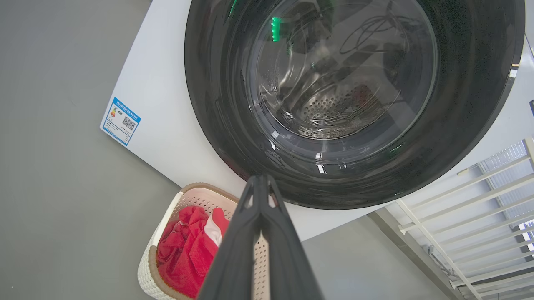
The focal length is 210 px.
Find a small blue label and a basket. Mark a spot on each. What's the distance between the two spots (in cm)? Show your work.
Small blue label: pixel (121, 123), depth ≈ 43.9 cm
Basket: pixel (202, 195), depth ≈ 44.2 cm
Gap in the image plane ≈ 23.6 cm
Depth gap = 44.2 - 43.9 = 0.3 cm
Straight-line distance = sqrt(gap in the image plane^2 + depth gap^2) = sqrt(23.6^2 + 0.3^2) = 23.6 cm
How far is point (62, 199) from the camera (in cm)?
36.6
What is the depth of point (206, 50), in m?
0.288
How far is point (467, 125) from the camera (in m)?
0.283
